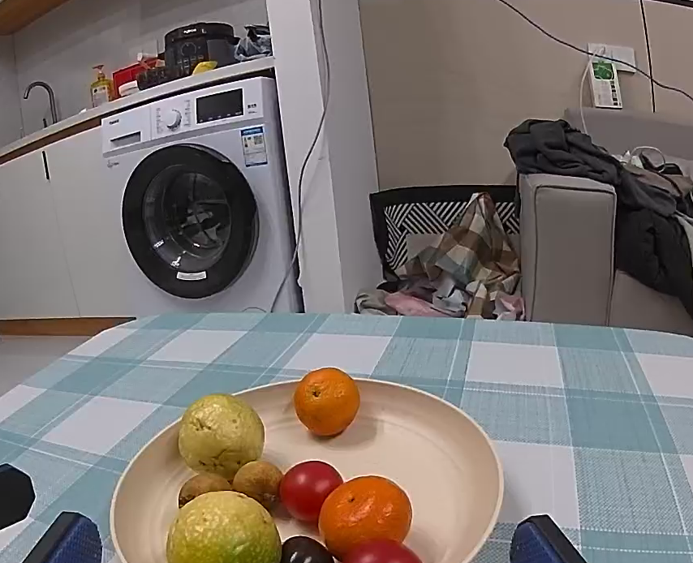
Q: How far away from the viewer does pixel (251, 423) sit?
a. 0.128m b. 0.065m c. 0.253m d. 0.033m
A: c
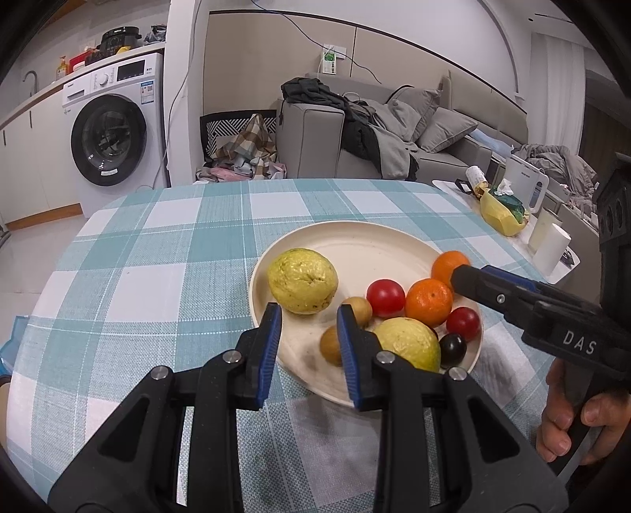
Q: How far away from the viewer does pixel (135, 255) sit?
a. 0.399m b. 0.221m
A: b
